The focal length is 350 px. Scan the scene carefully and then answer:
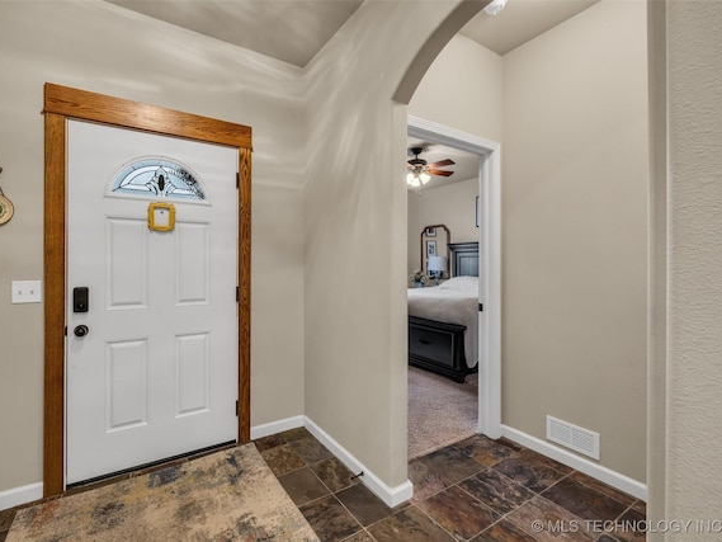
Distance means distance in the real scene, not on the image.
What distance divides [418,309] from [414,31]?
3051 mm

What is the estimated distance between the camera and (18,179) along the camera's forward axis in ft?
5.95

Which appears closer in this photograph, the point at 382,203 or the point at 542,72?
the point at 382,203

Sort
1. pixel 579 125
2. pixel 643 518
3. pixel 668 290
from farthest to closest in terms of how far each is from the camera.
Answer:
pixel 579 125 → pixel 643 518 → pixel 668 290

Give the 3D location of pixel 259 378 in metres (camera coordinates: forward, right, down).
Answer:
(2.54, -0.74, 0.79)

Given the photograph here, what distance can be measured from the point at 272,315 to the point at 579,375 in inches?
81.3

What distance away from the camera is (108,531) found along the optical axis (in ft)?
5.27

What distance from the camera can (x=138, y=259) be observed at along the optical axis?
6.97 feet

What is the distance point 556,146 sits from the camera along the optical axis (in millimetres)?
2241

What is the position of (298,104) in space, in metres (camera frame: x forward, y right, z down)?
(2.71, -0.48, -1.29)

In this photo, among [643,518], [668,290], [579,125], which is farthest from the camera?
[579,125]

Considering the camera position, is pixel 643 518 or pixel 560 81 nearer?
pixel 643 518

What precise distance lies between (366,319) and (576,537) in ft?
4.55

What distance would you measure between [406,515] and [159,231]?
2.12m

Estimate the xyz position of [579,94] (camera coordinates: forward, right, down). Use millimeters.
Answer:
(2133, 1317, -1066)

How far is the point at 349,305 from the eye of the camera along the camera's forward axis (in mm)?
2165

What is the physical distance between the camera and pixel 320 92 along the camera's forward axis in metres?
2.49

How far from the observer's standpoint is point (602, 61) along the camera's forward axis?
203 centimetres

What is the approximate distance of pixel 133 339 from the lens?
6.94ft

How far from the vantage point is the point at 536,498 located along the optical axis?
6.08 ft

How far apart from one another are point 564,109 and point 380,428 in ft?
7.27

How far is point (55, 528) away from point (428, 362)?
3.30 metres
